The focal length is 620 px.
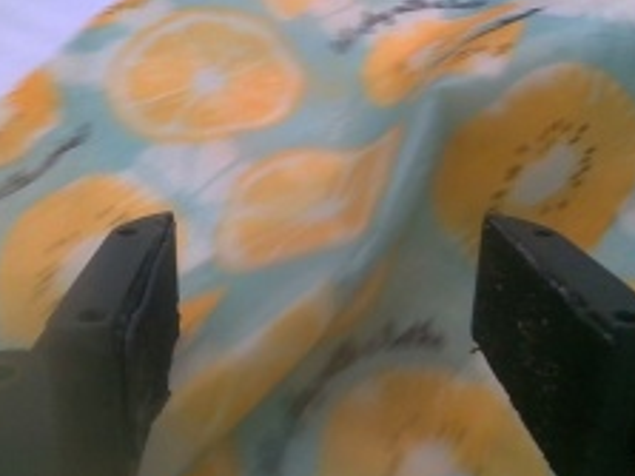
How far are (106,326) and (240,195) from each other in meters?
0.080

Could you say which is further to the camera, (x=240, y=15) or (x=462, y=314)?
(x=240, y=15)

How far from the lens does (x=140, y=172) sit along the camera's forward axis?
0.530 feet

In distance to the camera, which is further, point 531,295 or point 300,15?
point 300,15

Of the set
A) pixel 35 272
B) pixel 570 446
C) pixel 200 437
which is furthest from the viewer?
pixel 35 272

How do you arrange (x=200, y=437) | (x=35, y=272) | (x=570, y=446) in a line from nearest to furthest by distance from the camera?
(x=570, y=446) < (x=200, y=437) < (x=35, y=272)

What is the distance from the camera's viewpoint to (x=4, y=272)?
0.151 metres

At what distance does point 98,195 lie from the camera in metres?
0.161

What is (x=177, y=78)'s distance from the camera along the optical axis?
180 mm

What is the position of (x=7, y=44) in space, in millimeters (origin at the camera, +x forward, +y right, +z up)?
(199, -105, 65)

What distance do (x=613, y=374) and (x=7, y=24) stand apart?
0.212m

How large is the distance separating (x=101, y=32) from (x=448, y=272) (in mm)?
134

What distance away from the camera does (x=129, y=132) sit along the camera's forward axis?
170 millimetres

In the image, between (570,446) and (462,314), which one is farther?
(462,314)

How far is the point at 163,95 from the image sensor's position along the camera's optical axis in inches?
6.94

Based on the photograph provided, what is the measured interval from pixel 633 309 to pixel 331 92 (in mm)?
111

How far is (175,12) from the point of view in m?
0.196

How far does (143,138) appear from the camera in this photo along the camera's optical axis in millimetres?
168

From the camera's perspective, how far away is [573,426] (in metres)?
0.077

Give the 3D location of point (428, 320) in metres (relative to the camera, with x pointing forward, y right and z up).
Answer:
(0.137, 0.024, -0.018)

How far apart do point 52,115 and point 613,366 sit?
0.528 feet

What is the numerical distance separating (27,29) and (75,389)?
6.87 inches

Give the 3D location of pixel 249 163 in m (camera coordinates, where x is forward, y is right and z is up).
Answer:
(0.155, -0.018, 0.019)
